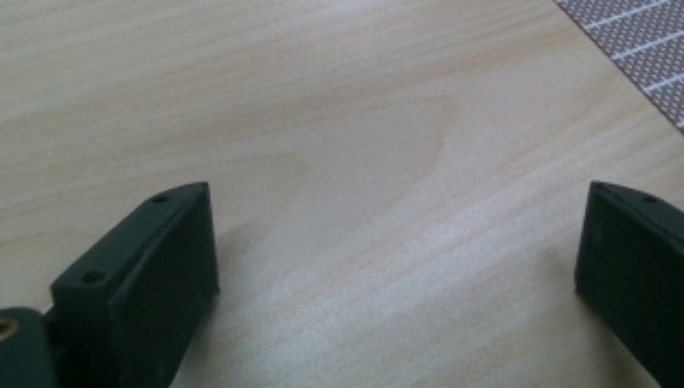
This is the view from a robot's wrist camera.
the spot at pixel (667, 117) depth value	5 inches
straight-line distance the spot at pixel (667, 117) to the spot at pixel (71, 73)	6 inches
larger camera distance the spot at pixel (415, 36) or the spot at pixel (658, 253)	The spot at pixel (415, 36)
